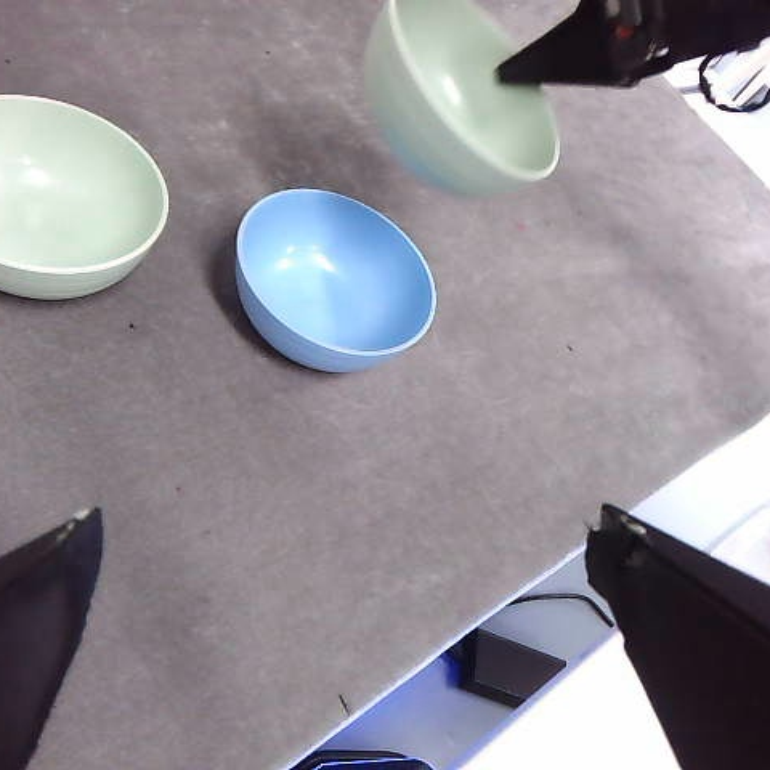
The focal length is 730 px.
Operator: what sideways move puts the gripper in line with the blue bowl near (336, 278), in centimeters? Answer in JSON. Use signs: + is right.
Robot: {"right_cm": -1.0}
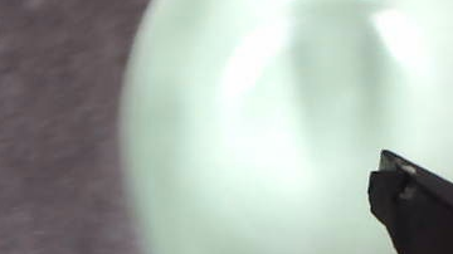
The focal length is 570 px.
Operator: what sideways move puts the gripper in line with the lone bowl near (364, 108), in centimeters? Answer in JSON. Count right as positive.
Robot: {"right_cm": 6.5}
